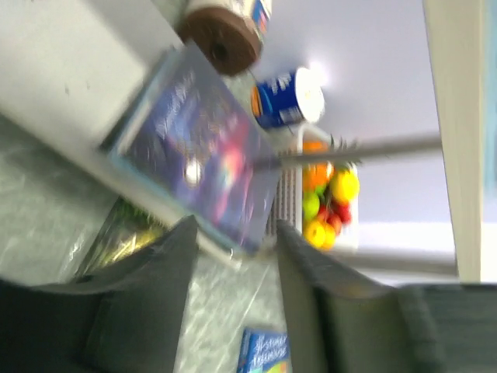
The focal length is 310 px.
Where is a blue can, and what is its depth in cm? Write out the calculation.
Location: (289, 99)
Edge pixels: (252, 103), (321, 92)
Size in pixels = √((321 - 252)² + (103 - 92)²) = 70 px
Actual size ≈ 13.7 cm
Distance from the camera = focal length · actual size / size in pixels = 310 · 13.7 / 70 = 60.7 cm
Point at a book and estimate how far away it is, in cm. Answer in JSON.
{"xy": [187, 130], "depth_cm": 30.3}
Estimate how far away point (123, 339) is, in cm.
6.6
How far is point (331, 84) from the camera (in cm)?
59.5
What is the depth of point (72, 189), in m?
0.322
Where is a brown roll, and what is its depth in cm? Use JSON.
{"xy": [228, 38], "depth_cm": 41.9}
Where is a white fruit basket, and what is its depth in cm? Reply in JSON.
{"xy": [287, 205], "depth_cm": 54.4}
